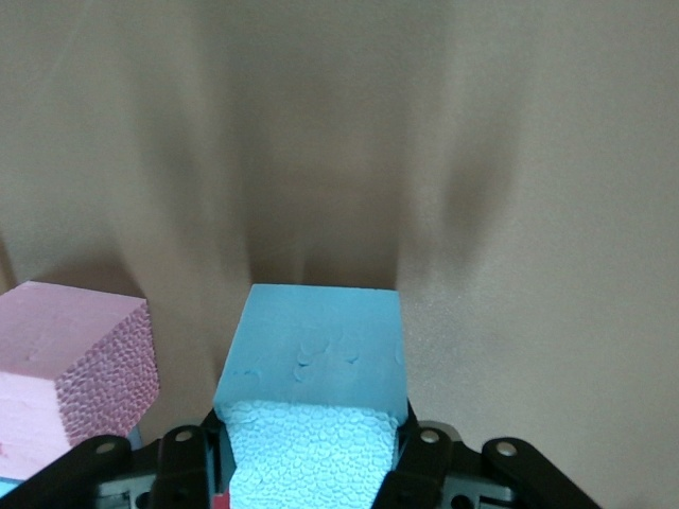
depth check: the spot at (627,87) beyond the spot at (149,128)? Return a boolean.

False

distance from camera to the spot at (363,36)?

138 millimetres

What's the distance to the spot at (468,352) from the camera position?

184 millimetres

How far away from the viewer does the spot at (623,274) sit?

160 millimetres

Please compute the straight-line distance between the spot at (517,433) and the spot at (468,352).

55 millimetres

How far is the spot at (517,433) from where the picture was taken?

200 millimetres

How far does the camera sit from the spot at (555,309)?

170 millimetres

